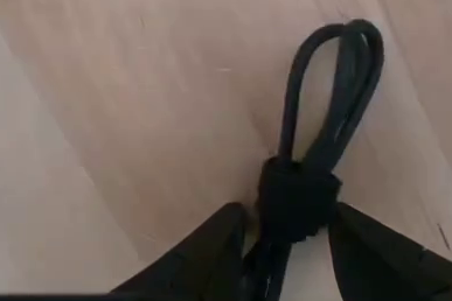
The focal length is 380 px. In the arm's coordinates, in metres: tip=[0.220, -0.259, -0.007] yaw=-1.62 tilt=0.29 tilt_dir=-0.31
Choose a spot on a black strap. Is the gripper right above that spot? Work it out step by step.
Black strap: at (300, 186)
Spot straight below the gripper: (288, 221)
Gap right in the picture ≈ 0.002 m
Gap up in the picture ≈ 0.012 m
Picture right, in the arm's axes = (cos(yaw), sin(yaw)) = (cos(-1.62), sin(-1.62)) = (-0.049, -0.999)
Picture up, in the arm's axes = (-sin(yaw), cos(yaw)) = (0.999, -0.049)
Move = gap right × picture right + gap up × picture up = 0.002 × (-0.049, -0.999) + 0.012 × (0.999, -0.049) = (0.012, -0.003) m
New position = tip + move = (0.220, -0.259) + (0.012, -0.003) = (0.232, -0.262) m
Length of the move = √(0.012² + (-0.003)²) = 0.012 m
Lined up (within 0.02 m)? 0.012 < 0.02, so yes
